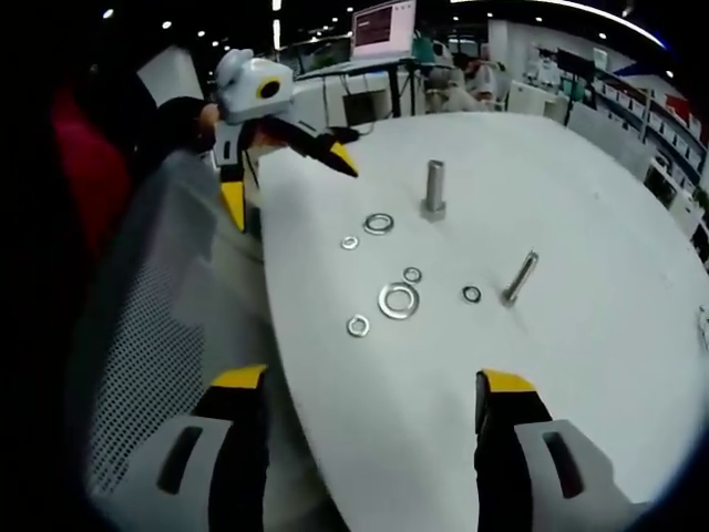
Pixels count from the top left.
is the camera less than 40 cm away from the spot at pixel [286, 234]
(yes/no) Yes
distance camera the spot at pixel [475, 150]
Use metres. It's roughly 0.381 m from the lens.
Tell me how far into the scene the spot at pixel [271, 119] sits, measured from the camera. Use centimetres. About 21.4 cm.
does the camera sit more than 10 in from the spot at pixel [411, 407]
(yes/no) No
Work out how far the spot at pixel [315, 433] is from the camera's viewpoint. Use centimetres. 14.1 cm or so.
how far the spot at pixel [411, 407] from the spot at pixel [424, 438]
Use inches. Looks like 1.0 in.
